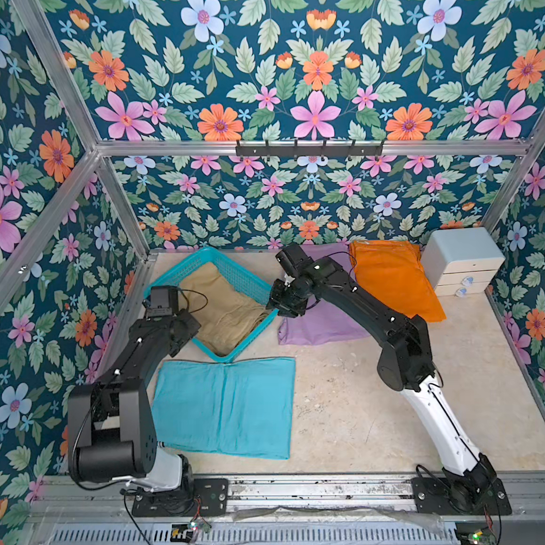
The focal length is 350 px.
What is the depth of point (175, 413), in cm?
85.6
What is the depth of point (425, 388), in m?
0.65
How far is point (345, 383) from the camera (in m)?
0.93
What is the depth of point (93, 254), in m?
0.99
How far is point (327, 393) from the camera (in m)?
0.91
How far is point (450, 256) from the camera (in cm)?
99.3
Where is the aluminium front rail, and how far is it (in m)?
(80, 510), 0.739 m
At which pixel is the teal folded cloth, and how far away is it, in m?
(244, 407), 0.862 m
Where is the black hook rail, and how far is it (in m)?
(295, 151), 0.940 m
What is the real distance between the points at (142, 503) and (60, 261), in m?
0.59
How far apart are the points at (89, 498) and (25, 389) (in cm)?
27.9
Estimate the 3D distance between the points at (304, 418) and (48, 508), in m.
0.59
